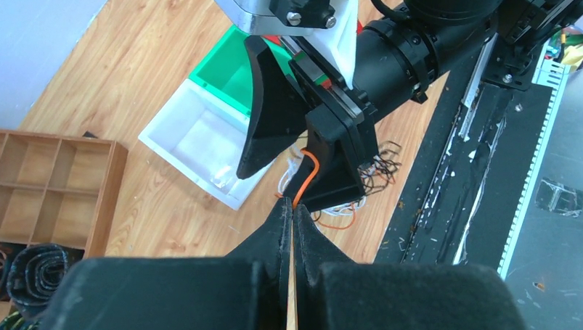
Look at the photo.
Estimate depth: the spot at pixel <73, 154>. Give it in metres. About 0.542 m.
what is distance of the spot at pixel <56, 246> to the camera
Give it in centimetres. I'd estimate 44.0 cm.
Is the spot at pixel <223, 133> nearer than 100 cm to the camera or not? yes
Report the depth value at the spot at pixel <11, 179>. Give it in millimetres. About 519 mm from the camera.
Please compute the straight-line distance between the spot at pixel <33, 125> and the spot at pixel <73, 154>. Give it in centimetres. Around 14.6 cm, point to point.
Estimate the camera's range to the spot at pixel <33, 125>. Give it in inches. Around 23.7 in.
